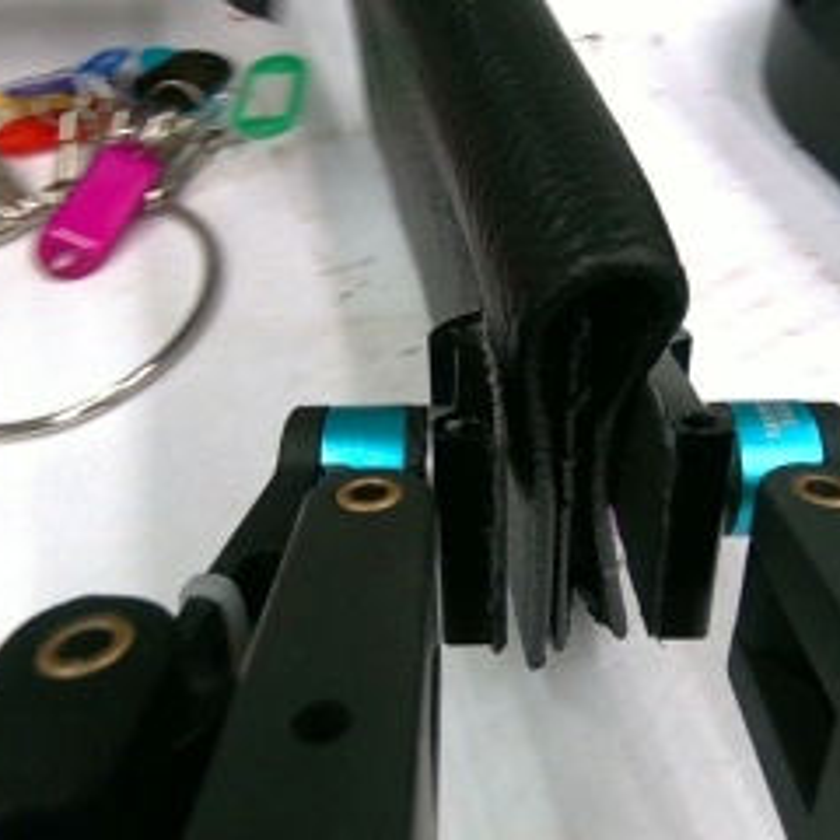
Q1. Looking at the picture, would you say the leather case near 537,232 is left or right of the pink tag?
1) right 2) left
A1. 1

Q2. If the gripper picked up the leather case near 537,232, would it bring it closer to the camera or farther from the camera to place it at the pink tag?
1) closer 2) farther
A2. 2

